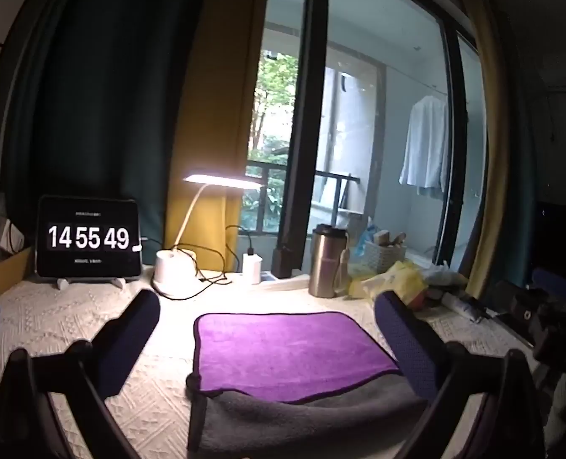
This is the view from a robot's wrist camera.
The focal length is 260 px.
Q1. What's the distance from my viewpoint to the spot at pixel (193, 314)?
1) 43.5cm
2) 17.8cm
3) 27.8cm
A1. 1

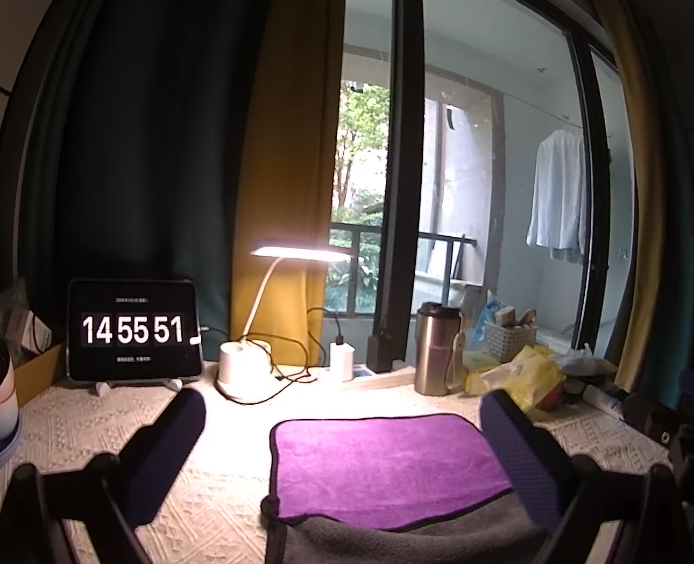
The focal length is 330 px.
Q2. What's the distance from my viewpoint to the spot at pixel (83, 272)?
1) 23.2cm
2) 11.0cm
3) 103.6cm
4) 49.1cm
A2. 4

